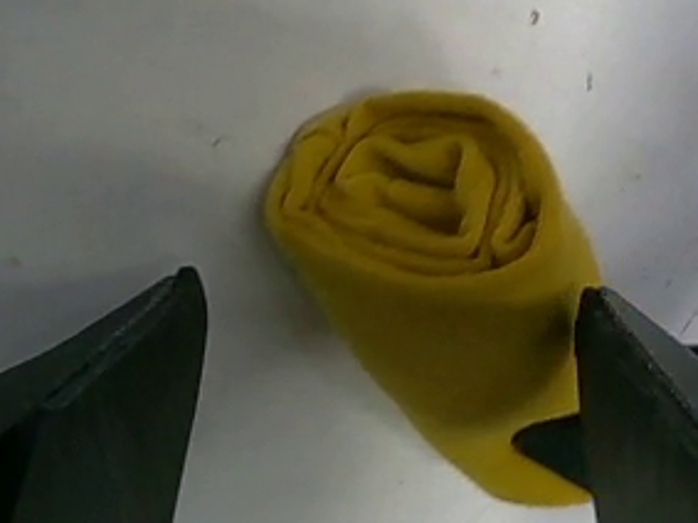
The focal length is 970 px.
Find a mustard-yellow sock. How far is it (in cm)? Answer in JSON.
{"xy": [437, 252], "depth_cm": 15.9}
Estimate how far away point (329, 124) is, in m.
0.167
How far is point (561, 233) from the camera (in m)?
0.165
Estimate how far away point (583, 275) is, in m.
0.177
